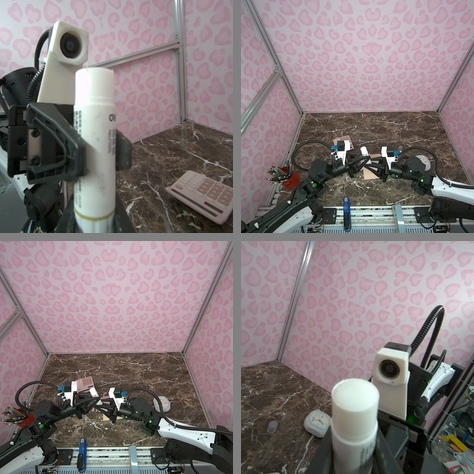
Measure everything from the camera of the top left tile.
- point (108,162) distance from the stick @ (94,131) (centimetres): 1.7
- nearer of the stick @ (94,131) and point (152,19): stick @ (94,131)
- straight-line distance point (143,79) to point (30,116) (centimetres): 68.9
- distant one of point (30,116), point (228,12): point (228,12)
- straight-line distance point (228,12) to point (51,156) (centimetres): 74.7
